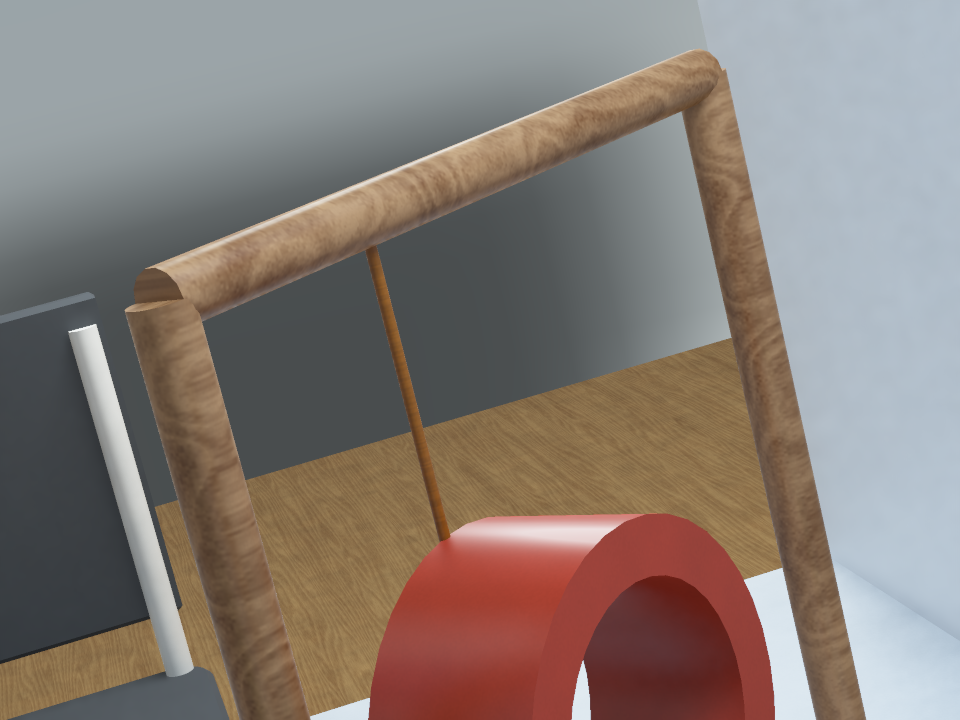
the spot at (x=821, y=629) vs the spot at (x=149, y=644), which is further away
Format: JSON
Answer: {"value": "spot at (x=149, y=644)"}
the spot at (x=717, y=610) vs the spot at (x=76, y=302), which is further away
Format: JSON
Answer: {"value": "spot at (x=76, y=302)"}
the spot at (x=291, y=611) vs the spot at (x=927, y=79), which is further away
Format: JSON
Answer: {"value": "spot at (x=291, y=611)"}
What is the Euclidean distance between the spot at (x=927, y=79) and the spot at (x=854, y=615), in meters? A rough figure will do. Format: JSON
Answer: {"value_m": 0.30}
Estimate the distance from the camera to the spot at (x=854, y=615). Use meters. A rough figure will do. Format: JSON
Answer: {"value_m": 1.05}
